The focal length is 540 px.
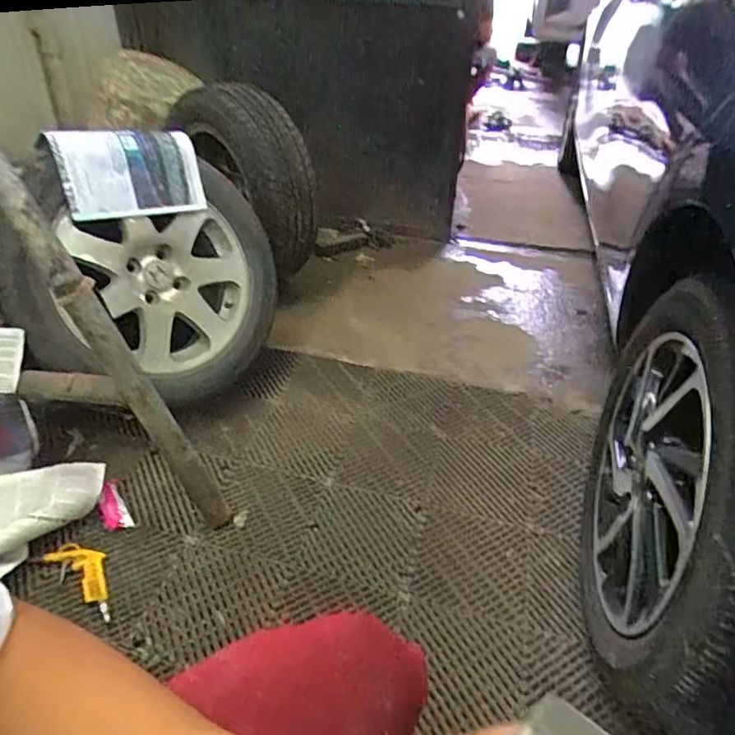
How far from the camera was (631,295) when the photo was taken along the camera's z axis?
98.5cm

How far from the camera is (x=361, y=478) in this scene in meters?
1.116

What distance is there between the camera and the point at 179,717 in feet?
1.056

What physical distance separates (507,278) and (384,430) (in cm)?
98.8

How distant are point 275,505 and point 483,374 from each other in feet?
2.214

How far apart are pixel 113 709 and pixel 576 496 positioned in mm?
965

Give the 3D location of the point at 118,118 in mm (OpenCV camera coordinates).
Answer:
(-737, -737, 1609)

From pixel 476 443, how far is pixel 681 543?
0.618m

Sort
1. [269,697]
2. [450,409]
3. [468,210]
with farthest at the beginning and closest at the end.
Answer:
[468,210] > [450,409] > [269,697]

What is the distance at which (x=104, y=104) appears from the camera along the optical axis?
1.607 m

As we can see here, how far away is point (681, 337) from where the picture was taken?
0.707 metres

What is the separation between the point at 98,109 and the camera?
162.9 centimetres

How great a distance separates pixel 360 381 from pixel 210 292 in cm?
42.3

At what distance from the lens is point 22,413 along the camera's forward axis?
1011 mm

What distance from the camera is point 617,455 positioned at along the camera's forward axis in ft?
2.935

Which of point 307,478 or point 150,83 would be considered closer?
point 307,478

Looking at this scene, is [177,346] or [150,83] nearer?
[177,346]

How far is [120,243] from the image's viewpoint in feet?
3.465

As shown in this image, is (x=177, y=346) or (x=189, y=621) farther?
(x=177, y=346)

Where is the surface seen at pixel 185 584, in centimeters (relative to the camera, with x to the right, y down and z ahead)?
(-31.5, 37.4, 93.7)

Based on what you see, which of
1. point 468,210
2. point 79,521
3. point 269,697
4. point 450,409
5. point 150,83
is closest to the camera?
point 269,697

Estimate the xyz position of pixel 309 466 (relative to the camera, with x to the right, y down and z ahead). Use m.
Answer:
(-0.123, 0.210, 1.148)

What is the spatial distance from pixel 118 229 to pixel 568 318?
1277mm
